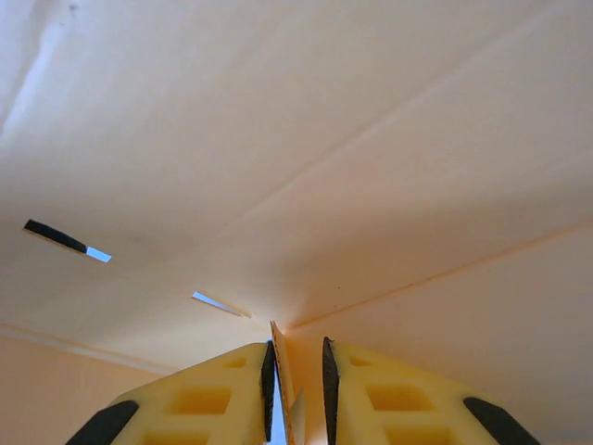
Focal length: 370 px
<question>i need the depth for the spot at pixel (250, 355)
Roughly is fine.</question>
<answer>about 3 inches</answer>
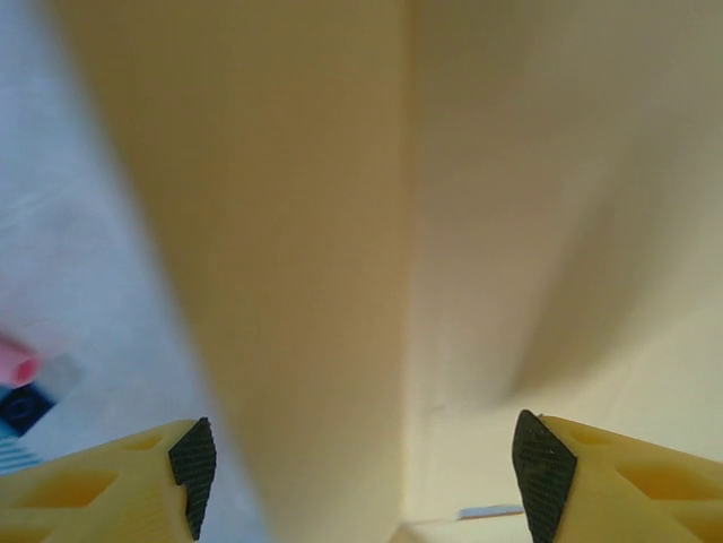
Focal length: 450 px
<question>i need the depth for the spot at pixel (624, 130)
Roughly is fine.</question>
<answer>about 3 inches</answer>
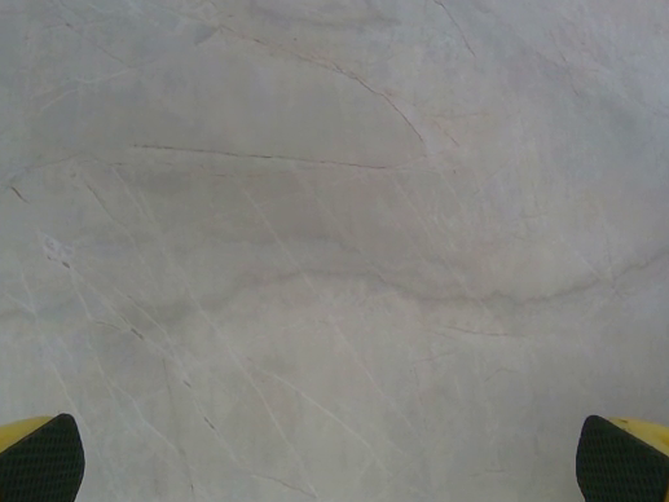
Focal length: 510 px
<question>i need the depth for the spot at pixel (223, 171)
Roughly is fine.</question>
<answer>about 7 inches</answer>
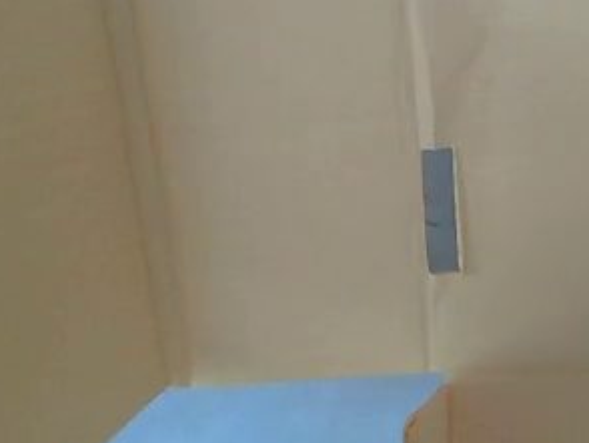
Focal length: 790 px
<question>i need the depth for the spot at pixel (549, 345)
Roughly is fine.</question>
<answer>about 6 inches</answer>
